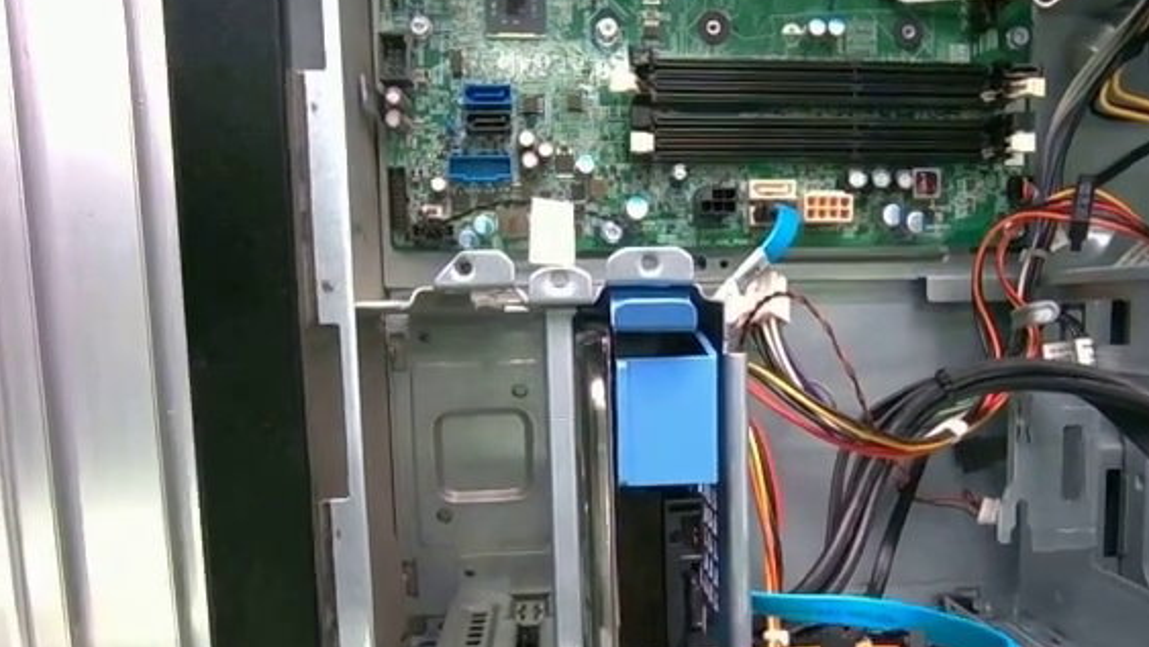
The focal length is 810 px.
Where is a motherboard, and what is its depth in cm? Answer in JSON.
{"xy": [656, 66], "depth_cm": 29.8}
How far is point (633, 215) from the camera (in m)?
0.305
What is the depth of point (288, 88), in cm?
14.0
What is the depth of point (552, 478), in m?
0.173
